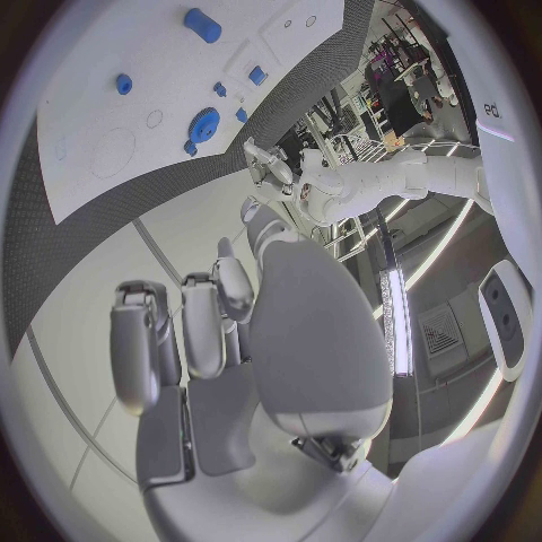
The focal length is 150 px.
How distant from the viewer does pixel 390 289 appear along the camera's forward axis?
1.755 feet

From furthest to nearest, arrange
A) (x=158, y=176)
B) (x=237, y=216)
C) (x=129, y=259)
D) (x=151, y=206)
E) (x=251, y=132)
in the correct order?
(x=237, y=216) → (x=129, y=259) → (x=251, y=132) → (x=151, y=206) → (x=158, y=176)

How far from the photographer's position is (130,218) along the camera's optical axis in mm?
254

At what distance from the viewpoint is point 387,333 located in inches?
19.40

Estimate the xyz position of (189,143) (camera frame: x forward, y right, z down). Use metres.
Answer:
(0.226, -0.143, -0.190)

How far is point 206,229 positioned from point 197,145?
885 mm

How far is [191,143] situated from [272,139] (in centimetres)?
48.7

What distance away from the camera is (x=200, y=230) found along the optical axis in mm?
1060

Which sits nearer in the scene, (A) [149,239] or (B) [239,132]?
(B) [239,132]

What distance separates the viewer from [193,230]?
101.9 centimetres

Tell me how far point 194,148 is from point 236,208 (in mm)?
1026

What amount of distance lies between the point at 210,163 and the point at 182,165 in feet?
0.39

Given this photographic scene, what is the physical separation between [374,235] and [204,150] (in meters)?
3.21

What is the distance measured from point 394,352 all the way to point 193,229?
1.29 meters

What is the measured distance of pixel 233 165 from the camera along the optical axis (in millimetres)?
536

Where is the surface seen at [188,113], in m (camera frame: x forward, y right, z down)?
(0.171, -0.121, -0.197)

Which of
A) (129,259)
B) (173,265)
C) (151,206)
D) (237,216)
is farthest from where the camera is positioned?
(237,216)

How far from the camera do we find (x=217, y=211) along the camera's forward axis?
112.2cm

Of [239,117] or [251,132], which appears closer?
[239,117]

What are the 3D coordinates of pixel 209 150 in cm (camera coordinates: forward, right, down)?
(32.0, -14.0, -23.9)

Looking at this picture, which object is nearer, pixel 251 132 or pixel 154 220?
pixel 251 132

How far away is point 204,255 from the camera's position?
1.14 m

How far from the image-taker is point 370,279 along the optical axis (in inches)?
93.66
